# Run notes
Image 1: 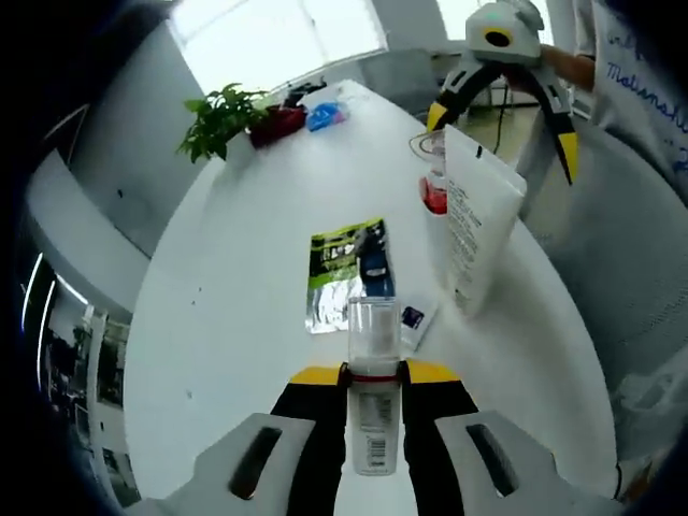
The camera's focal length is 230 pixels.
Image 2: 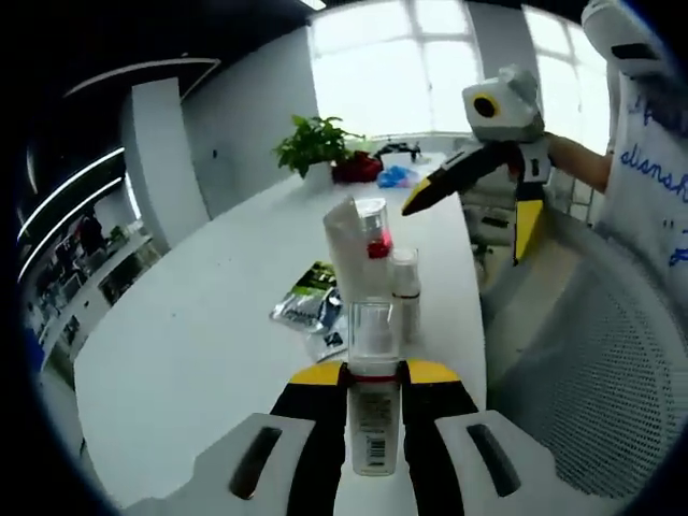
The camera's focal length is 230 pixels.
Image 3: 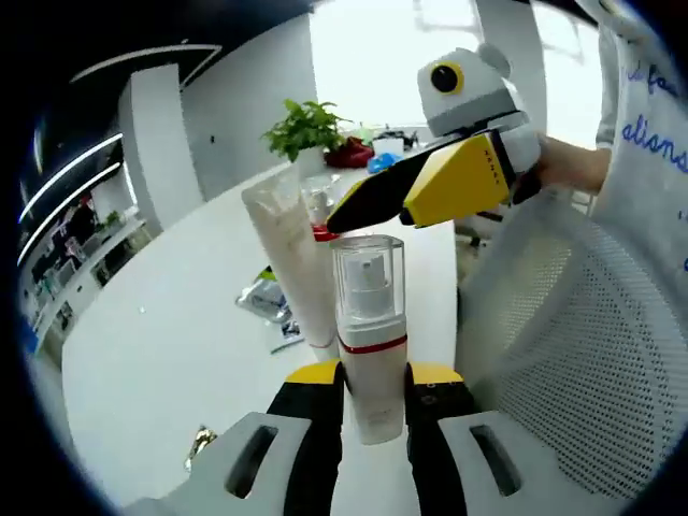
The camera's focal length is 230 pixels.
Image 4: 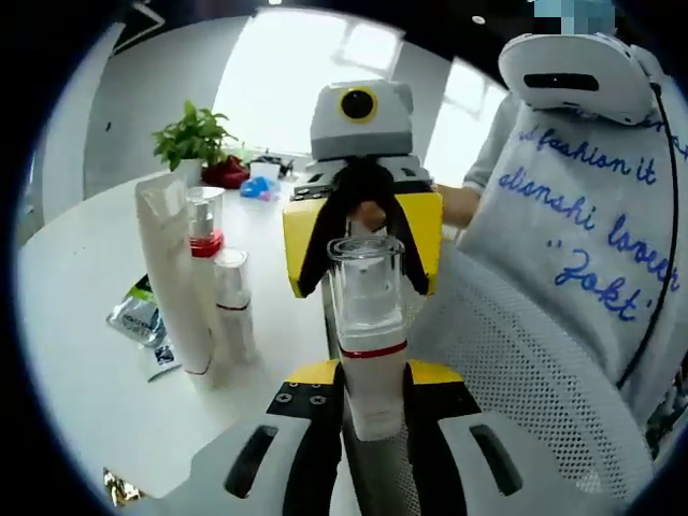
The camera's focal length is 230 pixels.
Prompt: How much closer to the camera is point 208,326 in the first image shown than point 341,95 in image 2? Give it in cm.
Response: 146.4

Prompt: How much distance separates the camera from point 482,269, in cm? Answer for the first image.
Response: 12.3

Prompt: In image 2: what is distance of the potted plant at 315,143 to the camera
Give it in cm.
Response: 84.1

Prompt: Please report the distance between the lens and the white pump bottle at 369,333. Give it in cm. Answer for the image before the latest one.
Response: 8.5

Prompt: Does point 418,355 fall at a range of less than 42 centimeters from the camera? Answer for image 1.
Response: Yes.

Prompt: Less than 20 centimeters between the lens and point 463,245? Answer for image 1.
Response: Yes.

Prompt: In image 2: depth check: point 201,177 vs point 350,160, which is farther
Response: point 201,177

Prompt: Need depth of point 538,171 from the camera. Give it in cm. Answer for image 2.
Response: 14.4

